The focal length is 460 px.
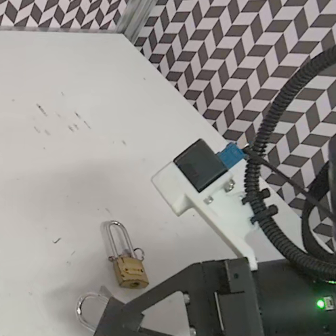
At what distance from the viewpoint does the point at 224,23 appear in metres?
0.820

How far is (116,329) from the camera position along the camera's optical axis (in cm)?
32.4

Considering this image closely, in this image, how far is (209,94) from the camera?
2.801ft

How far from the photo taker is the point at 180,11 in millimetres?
854

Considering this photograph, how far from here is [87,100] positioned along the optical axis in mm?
629

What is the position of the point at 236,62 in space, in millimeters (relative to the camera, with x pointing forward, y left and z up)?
(821, -99, 159)

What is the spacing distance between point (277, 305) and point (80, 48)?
0.533 metres

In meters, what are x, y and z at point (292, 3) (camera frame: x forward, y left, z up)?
(0.767, -0.165, 0.222)

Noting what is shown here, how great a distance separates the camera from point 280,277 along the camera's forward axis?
0.311m

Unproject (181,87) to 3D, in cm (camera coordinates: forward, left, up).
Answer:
(88.2, -1.5, 13.3)

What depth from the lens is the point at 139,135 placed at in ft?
2.090

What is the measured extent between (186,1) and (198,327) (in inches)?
25.53

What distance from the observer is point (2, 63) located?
57.7cm

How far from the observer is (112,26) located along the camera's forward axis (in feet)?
2.888

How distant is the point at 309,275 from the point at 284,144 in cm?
51.4
